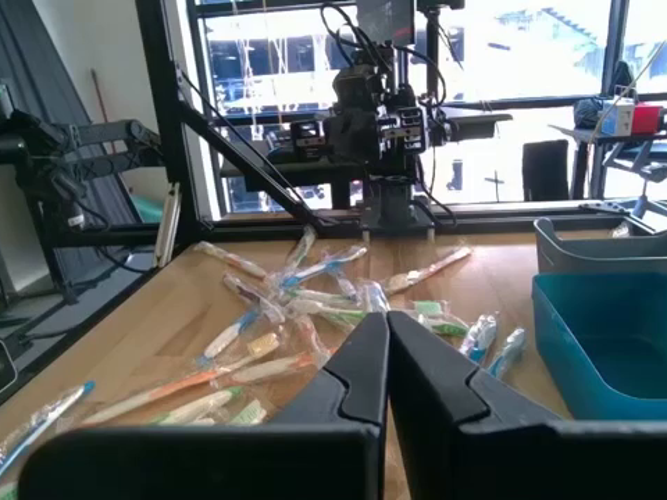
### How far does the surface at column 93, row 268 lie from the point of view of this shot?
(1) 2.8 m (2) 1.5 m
(1) 2.8 m

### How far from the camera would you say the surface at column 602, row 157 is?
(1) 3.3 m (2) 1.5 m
(1) 3.3 m

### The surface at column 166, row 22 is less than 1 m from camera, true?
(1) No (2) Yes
(2) Yes

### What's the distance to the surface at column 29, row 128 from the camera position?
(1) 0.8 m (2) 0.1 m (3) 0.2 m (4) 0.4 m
(1) 0.8 m

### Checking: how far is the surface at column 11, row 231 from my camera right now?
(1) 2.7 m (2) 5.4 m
(1) 2.7 m

